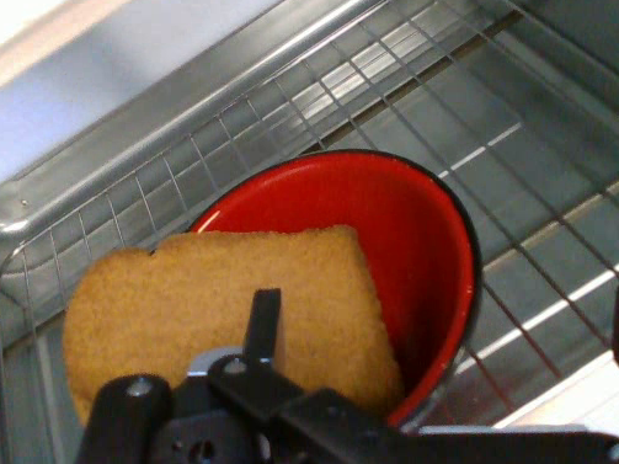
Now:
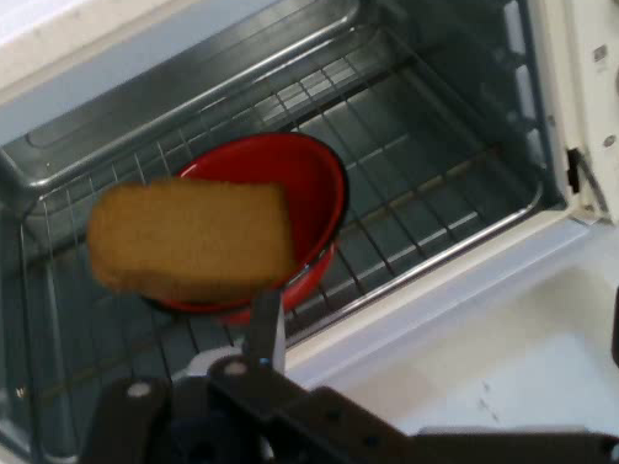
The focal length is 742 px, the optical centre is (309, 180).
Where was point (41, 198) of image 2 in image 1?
[16, 251]
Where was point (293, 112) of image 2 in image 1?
[346, 103]
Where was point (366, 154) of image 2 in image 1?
[462, 157]
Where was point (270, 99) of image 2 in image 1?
[312, 88]
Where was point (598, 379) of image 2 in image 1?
out of view
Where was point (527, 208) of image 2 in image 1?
out of view
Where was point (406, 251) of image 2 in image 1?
[553, 310]
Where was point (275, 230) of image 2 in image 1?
[355, 307]
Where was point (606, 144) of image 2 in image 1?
out of view
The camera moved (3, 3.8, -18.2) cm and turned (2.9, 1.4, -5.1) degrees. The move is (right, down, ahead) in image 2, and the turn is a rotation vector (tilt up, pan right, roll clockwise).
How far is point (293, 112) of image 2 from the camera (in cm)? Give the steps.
In image 1: (346, 103)
Lens distortion: small
With the camera's turn undone = (346, 103) rotated by (-2.9, -1.4, 5.1) degrees = (333, 144)
Parallax in x = 333 - 293 = 40 px
Pixels from centre = 333 - 309 = 24 px
Depth = (focal length * move right - pixels from centre * move ahead) / parallax = (742 * 3 - 24 * (-18.2)) / 40 = (2226 - (-436.8)) / 40 = 2662.8 / 40 = 66.6 cm
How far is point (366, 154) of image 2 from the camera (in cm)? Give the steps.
In image 1: (462, 157)
Lens distortion: small
With the camera's turn undone = (462, 157) rotated by (-2.9, -1.4, 5.1) degrees = (443, 207)
Parallax in x = 443 - 366 = 77 px
Pixels from centre = 443 - 309 = 134 px
Depth = (focal length * move right - pixels from centre * move ahead) / parallax = (742 * 3 - 134 * (-18.2)) / 77 = (2226 - (-2438.8)) / 77 = 4664.8 / 77 = 60.6 cm
